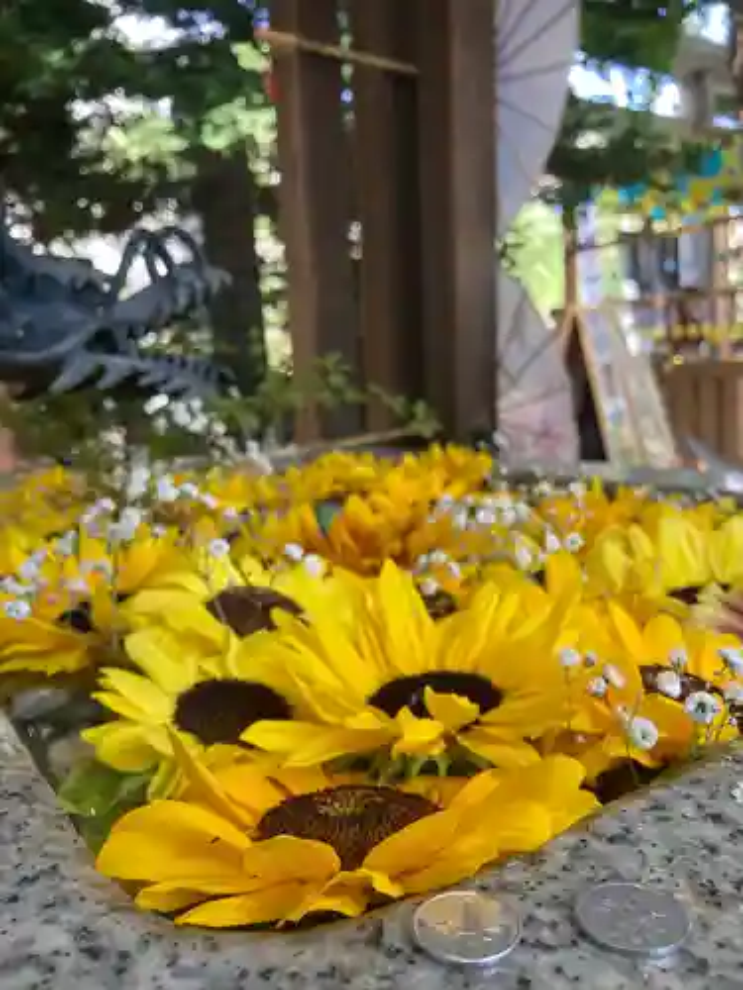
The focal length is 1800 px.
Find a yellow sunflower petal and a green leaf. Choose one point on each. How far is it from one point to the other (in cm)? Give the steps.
Yellow sunflower petal: at (175, 848), depth ≈ 34.3 cm
Green leaf: at (100, 791), depth ≈ 40.4 cm
Difference across the image ≈ 2.4 cm
Depth difference = 40.4 − 34.3 = 6.1 cm
Total distance = √(difference across the image² + depth difference²) = √(2.4² + 6.1²) = 6.6 cm
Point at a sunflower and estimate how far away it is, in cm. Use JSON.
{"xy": [327, 840], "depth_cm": 34.7}
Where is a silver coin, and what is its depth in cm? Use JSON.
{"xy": [633, 919], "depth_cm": 30.8}
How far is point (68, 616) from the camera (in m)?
0.505
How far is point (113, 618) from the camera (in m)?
0.490
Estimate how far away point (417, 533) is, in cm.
60.5
